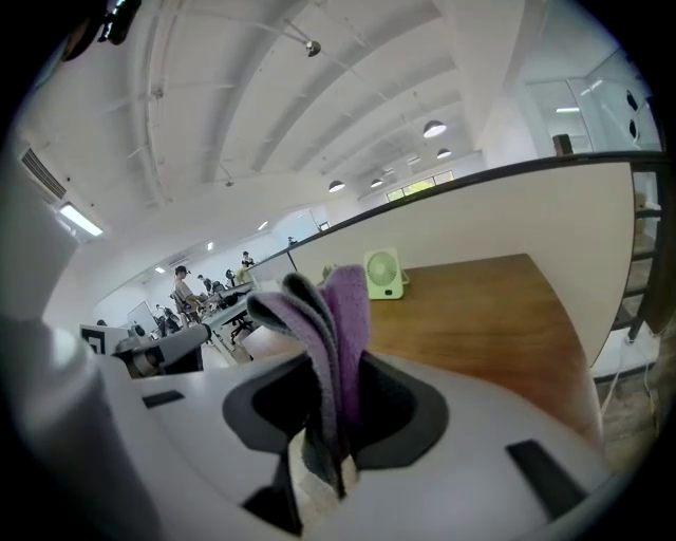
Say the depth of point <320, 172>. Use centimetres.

510.1 cm

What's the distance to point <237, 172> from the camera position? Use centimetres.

334.1 cm

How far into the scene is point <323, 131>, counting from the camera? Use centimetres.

333.8 cm

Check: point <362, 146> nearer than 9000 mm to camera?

yes

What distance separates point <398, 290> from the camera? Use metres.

0.470 m

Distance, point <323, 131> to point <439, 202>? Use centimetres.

450.3 cm

